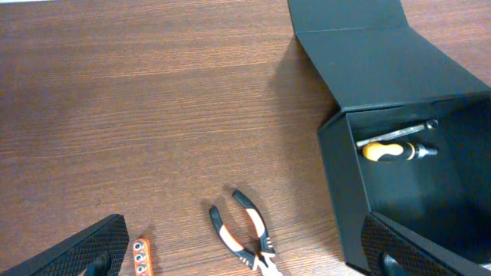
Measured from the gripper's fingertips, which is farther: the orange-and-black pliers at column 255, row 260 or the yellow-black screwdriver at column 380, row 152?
yellow-black screwdriver
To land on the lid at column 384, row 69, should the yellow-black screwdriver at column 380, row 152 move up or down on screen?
up
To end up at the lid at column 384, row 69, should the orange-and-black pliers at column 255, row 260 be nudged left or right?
right
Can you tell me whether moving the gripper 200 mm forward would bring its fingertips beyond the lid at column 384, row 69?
no
